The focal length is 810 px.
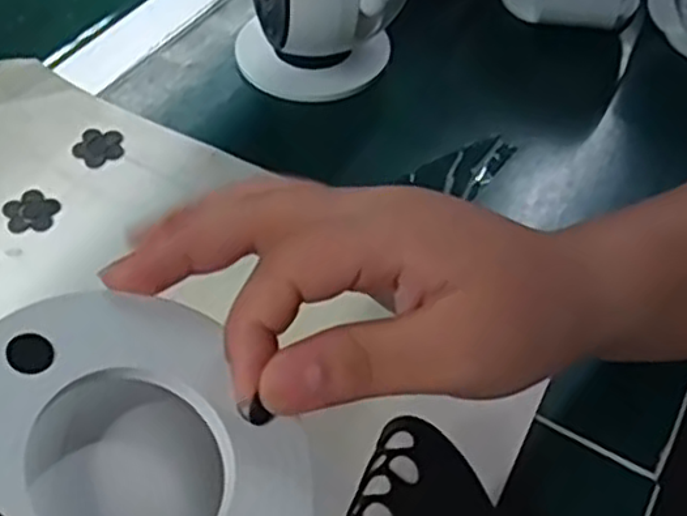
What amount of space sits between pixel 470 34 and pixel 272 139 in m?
0.169

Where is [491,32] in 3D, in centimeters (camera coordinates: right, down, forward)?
(9.7, -14.9, 52.3)

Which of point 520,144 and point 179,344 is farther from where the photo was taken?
point 520,144

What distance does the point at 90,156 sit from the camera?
0.432 meters

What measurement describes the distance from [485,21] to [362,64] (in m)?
0.105

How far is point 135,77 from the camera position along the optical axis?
0.483 m

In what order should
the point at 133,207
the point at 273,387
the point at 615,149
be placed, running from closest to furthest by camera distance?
the point at 273,387
the point at 133,207
the point at 615,149

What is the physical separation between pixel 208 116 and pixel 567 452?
0.869 feet

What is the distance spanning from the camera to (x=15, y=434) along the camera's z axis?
0.185 m

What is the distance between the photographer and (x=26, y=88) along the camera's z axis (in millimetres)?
454

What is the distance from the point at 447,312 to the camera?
21.4 cm

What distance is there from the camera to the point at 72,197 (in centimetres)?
41.6

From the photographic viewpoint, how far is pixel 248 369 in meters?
0.209

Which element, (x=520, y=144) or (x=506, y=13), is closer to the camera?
(x=520, y=144)

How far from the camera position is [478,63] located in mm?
501

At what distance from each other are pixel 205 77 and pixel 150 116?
44 millimetres

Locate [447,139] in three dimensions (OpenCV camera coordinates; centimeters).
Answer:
(5.7, -6.6, 44.3)

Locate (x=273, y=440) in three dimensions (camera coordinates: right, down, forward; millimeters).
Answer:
(-18, 48, 213)

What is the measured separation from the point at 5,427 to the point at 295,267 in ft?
0.254

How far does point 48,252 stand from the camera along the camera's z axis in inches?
15.53

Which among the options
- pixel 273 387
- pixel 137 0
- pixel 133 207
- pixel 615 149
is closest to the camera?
pixel 273 387

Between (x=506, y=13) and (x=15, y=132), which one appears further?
(x=506, y=13)

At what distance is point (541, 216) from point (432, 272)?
0.219 m
